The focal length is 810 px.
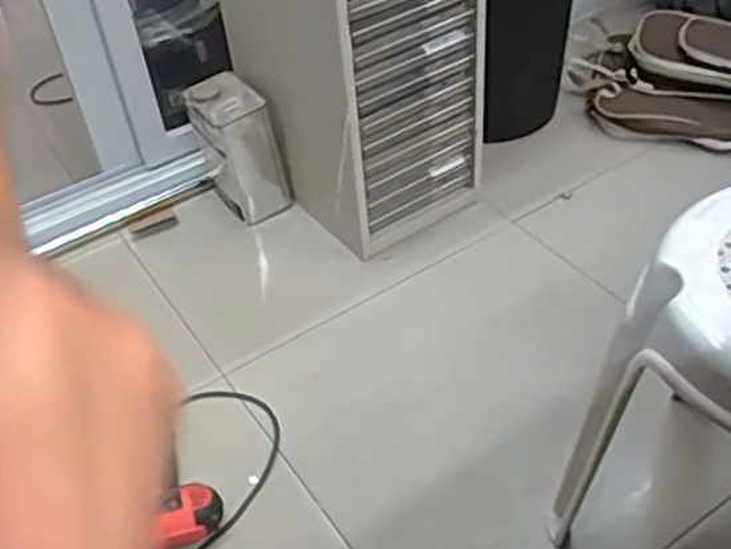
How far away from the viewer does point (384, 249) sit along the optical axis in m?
1.507

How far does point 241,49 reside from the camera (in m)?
1.496

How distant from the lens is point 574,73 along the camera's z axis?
5.810 feet

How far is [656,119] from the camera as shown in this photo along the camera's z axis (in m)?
1.651

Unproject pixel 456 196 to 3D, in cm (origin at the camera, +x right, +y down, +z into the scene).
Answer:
(16.7, -14.3, 149.6)

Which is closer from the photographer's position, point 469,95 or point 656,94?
point 469,95

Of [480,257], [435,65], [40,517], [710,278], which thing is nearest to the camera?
[40,517]

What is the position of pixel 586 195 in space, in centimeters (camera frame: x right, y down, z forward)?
(43.1, -15.5, 159.5)

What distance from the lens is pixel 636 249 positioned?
4.837 ft

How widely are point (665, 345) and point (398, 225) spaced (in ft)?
2.612

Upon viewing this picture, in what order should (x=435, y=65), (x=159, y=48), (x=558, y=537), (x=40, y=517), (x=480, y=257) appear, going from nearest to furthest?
(x=40, y=517)
(x=558, y=537)
(x=435, y=65)
(x=480, y=257)
(x=159, y=48)

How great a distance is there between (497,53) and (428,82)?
0.337 meters

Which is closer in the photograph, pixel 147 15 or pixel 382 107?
pixel 382 107

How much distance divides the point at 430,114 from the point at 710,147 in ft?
2.026

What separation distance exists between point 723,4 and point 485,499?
128.0cm

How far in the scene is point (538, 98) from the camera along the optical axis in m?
1.657

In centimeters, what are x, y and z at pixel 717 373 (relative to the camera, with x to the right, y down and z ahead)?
(29.8, 8.4, 69.1)

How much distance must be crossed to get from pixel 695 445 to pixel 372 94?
713 millimetres

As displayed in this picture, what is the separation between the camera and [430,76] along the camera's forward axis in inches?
52.50

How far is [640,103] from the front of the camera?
1.706 m

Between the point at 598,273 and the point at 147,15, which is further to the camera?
the point at 147,15

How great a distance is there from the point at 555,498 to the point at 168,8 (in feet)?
4.084

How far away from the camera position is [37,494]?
0.424 ft
